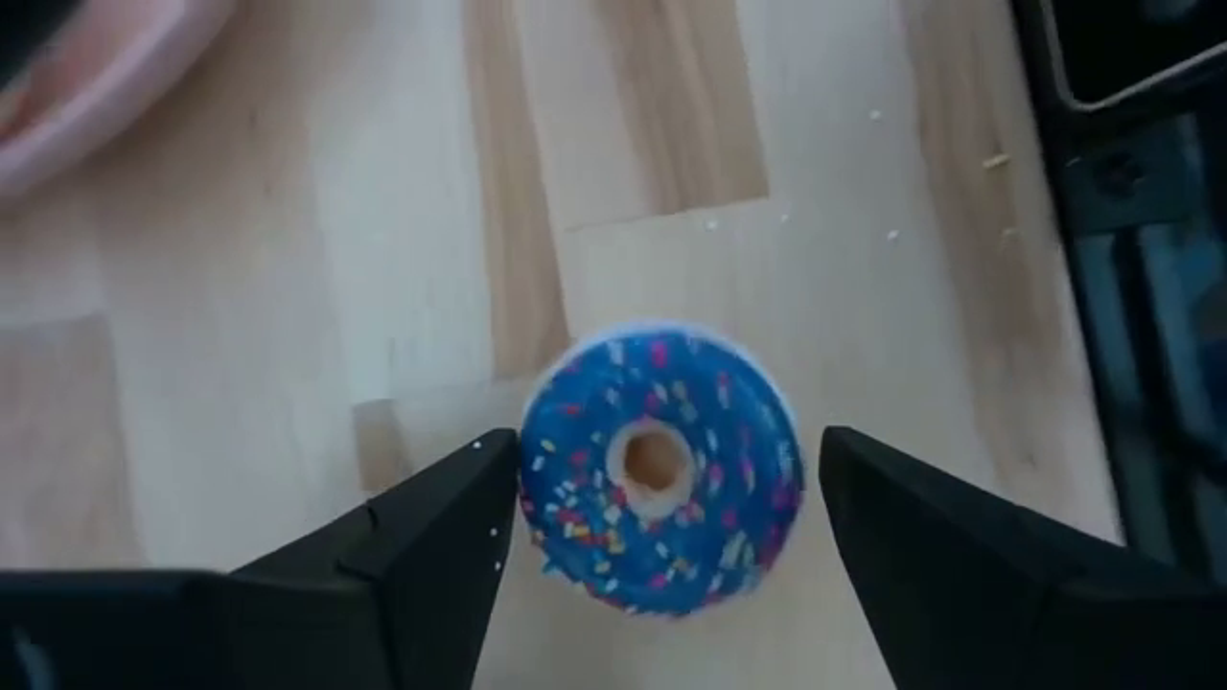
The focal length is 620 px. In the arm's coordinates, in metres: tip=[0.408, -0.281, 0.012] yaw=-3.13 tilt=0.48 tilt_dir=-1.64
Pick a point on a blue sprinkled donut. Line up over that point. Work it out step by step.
Blue sprinkled donut: pixel (658, 466)
Going straight down, the gripper lands at: (675, 460)
Gap right in the picture ~ -0.003 m
Gap up in the picture ~ -0.001 m
Picture right, in the arm's axes = (cos(yaw), sin(yaw)) = (cos(-3.13), sin(-3.13)) = (-1.000, -0.012)
Picture up, in the arm's axes = (-sin(yaw), cos(yaw)) = (0.012, -1.000)
Move = gap right * picture right + gap up * picture up = -0.003 * (-1.000, -0.012) + (-0.001) * (0.012, -1.000) = (0.003, 0.001) m
Goal = tip + move = (0.408, -0.281) + (0.003, 0.001) = (0.411, -0.280) m
Distance to move = sqrt(0.003**2 + 0.001**2) = 0.003 m
Already lined up (within 0.02 m)? 0.003 < 0.02, so yes
